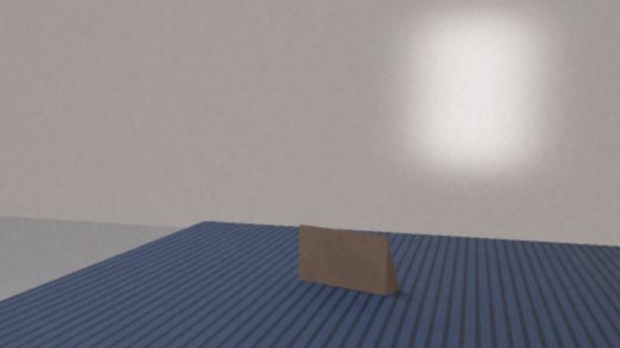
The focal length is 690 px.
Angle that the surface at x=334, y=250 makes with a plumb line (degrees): 0
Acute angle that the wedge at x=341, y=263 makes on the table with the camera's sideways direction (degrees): 34
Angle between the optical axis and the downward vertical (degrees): 85
